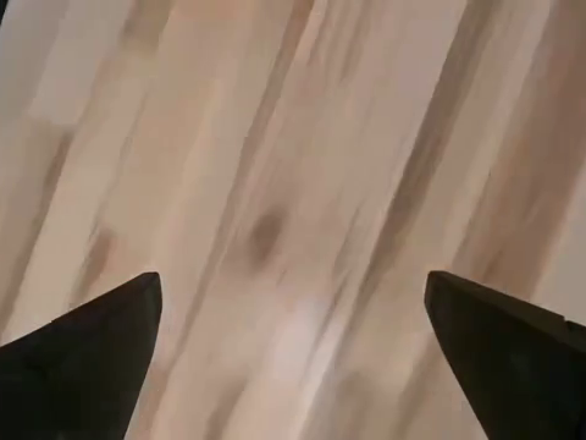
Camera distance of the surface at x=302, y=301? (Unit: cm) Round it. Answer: Approximately 25 cm.
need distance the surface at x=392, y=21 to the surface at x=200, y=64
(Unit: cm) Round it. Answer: 13 cm
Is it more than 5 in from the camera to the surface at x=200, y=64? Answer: yes
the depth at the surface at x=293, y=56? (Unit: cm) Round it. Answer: It's about 26 cm away.
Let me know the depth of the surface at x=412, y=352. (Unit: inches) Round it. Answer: It's 9 in away.
